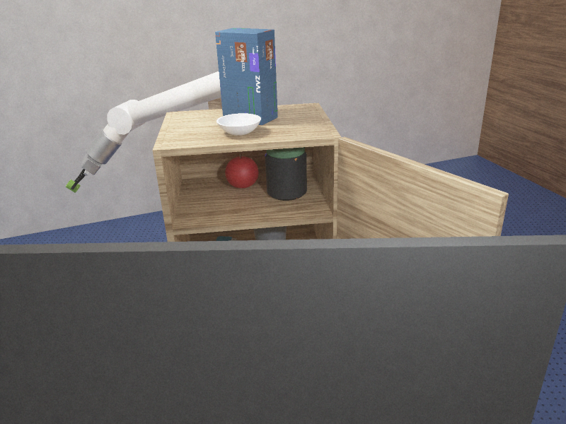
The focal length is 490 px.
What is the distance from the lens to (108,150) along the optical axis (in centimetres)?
134.4

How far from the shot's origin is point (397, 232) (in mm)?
808

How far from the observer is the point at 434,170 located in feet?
2.34

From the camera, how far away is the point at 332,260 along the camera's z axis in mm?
546

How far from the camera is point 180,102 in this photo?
1.20 m

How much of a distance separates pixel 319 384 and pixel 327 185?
1.396 ft

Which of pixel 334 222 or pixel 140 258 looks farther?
pixel 334 222

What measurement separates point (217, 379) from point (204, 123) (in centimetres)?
51.1

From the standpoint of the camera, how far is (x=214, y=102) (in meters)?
2.40

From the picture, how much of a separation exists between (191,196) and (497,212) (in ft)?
1.99

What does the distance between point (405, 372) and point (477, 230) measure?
0.22 metres

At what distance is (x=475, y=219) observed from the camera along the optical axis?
675 millimetres

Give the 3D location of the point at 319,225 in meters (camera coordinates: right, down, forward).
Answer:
(0.082, 0.029, 1.106)

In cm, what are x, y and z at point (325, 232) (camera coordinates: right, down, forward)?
(8.8, 4.2, 103.5)

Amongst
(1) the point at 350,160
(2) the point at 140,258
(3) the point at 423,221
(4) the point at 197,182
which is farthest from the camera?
(4) the point at 197,182

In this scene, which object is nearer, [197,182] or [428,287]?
[428,287]

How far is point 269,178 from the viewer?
0.98 meters
